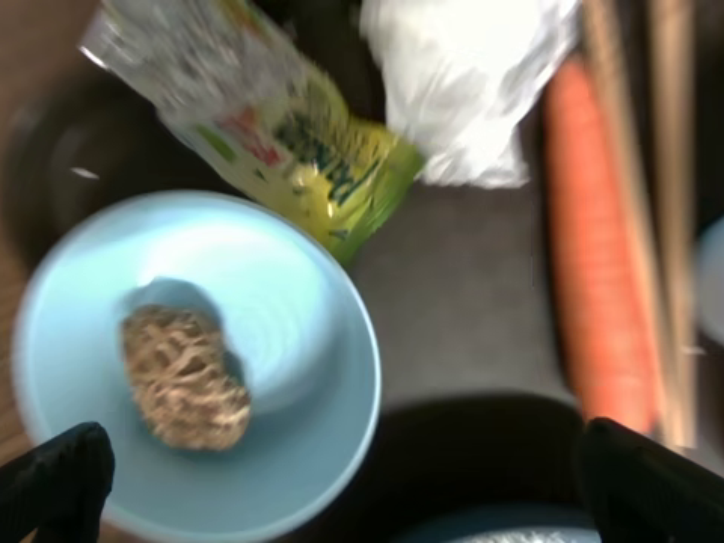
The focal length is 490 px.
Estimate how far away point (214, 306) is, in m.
0.198
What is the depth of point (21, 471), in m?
0.071
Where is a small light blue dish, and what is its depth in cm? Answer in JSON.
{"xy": [187, 249], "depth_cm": 19.0}
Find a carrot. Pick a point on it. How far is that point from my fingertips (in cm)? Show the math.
Where the fingertips would meet: at (339, 445), depth ≈ 9.5 cm
Carrot: at (604, 311), depth ≈ 17.3 cm
Ahead = object depth - fingertip depth = 17.3 - 9.5 = 7.8 cm
Right of the fingertips ≈ 9.3 cm
Down from the fingertips ≈ -2.0 cm
Distance = √(ahead² + right² + down²) = √(7.8² + 9.3² + (-2.0)²) = 12.3 cm
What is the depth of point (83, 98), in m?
0.196
